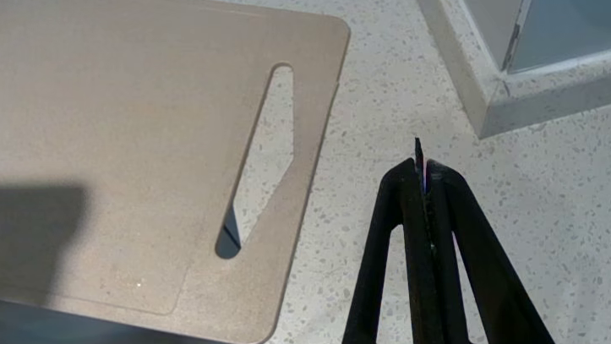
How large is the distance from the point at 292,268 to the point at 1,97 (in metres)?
0.272

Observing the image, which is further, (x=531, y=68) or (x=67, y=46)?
(x=67, y=46)

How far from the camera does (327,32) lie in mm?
450

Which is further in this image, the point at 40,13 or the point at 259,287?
the point at 40,13

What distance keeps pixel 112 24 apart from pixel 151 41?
0.129 ft

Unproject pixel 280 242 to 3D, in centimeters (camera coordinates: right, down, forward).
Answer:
(-1.6, 4.8, 37.1)

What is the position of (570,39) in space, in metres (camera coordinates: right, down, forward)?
(0.170, -0.086, 0.335)

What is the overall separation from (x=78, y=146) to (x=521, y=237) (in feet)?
1.072

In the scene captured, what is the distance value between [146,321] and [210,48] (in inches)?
8.70

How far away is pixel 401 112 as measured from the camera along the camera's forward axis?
1.341ft

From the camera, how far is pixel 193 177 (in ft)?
1.322

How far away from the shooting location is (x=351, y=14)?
459mm

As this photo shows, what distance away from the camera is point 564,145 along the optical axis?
1.239ft

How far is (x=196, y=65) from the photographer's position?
0.449m

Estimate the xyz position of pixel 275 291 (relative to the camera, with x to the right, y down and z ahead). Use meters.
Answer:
(-0.018, 0.077, 0.352)

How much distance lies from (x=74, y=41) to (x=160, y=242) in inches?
7.83

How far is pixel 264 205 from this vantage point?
38.8cm

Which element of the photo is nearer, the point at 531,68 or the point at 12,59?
the point at 531,68

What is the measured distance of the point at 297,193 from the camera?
1.273ft

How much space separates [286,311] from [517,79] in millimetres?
216

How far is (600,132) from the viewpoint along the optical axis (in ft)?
1.244
